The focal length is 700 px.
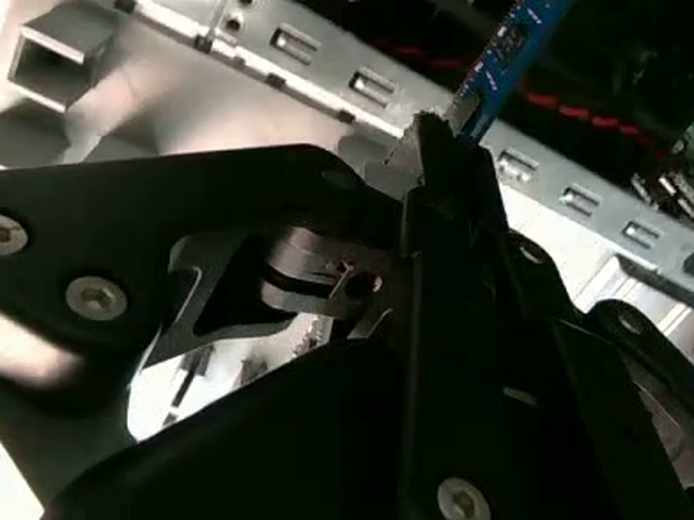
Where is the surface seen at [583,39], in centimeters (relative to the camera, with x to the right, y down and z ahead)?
(11.2, -10.5, 32.1)

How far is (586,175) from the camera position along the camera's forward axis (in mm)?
187

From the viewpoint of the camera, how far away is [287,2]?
0.167m

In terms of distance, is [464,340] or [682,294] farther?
[682,294]

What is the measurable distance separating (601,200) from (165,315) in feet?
0.473

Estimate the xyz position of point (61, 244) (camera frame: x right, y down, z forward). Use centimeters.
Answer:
(-3.2, -0.2, 8.2)

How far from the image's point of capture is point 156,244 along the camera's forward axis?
0.088 meters

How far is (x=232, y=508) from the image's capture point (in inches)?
2.58

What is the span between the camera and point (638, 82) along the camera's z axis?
1.034ft

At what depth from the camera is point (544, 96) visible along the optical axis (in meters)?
0.184

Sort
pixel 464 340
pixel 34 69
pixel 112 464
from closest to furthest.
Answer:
1. pixel 112 464
2. pixel 464 340
3. pixel 34 69

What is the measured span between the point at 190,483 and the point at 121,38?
1.034 ft

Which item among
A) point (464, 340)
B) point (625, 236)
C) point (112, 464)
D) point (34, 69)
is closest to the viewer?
point (112, 464)

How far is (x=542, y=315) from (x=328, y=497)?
52 millimetres

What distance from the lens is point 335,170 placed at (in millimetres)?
120

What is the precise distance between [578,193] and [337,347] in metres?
0.124

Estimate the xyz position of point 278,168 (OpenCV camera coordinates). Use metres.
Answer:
(-0.011, -0.015, 0.111)

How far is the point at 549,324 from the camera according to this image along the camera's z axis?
0.102 meters

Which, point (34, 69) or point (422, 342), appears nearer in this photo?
point (422, 342)

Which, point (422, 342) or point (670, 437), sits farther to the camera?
point (670, 437)

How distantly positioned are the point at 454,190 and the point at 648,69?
225 mm

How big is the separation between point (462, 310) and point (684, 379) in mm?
45

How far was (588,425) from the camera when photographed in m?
0.084
